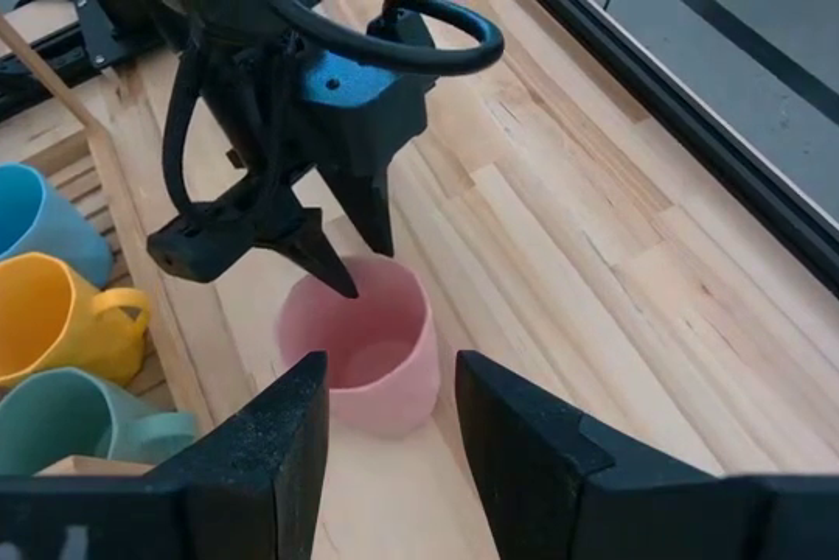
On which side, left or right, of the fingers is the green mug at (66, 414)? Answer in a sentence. To reach the green mug at (66, 414), the hand has to go left.
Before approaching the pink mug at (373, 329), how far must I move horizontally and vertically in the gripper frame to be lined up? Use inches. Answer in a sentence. Aligning the claw with the pink mug at (373, 329) in the gripper frame takes 0.1 inches to the right and 3.9 inches down.
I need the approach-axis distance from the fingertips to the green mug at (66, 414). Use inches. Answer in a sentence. Along where the gripper points, the separation between its tips and the green mug at (66, 414) is 6.8 inches.
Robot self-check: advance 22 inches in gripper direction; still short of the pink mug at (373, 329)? no
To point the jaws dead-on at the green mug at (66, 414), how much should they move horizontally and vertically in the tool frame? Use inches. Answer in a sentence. To line the gripper up with the green mug at (66, 414) in its own frame, it should move 7.5 inches to the left and 5.3 inches down.
